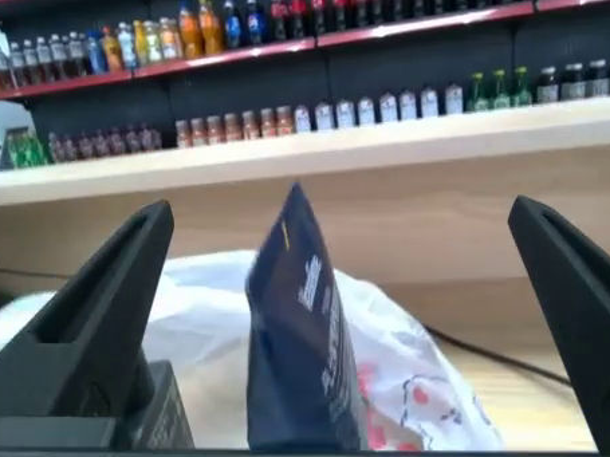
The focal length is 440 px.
The depth gap between the spot at column 6, row 249 and the farther spot at column 491, row 20 is 1.12 metres.
From the spot at column 609, row 34 to the spot at column 586, row 51 it is 0.09 metres.
From the viewpoint of this photo, the spot at column 609, row 34 is 1.61 metres away.
